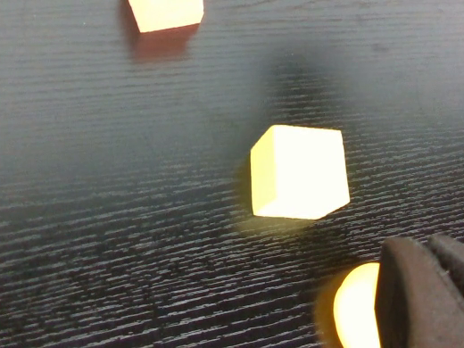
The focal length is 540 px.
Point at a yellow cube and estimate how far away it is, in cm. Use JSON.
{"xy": [299, 180], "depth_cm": 25.3}
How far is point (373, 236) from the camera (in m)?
0.291
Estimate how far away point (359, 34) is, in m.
0.347
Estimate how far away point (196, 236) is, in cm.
26.8
